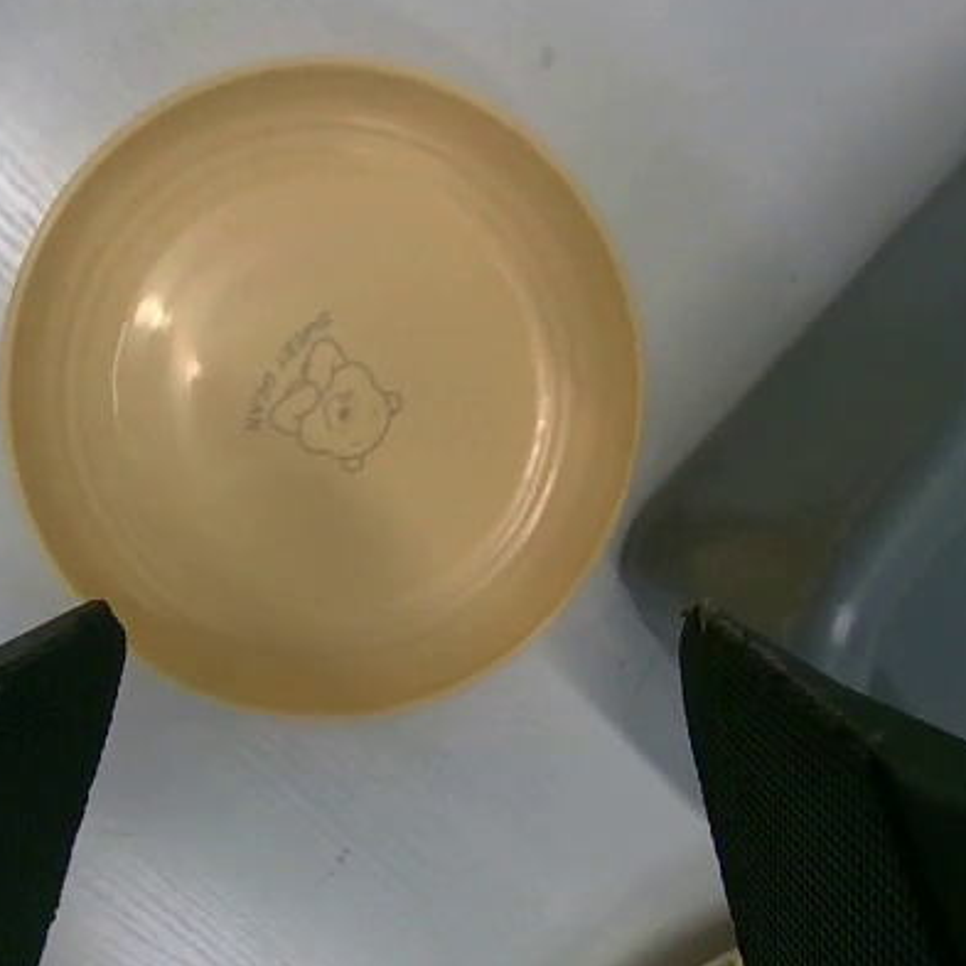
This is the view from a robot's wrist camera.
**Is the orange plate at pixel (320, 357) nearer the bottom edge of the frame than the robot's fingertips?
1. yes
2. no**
2. no

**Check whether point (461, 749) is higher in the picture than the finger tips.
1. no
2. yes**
1. no

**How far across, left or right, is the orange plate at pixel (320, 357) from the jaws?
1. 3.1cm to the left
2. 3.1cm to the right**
1. 3.1cm to the left

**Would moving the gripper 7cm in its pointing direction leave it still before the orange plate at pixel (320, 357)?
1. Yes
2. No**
1. Yes

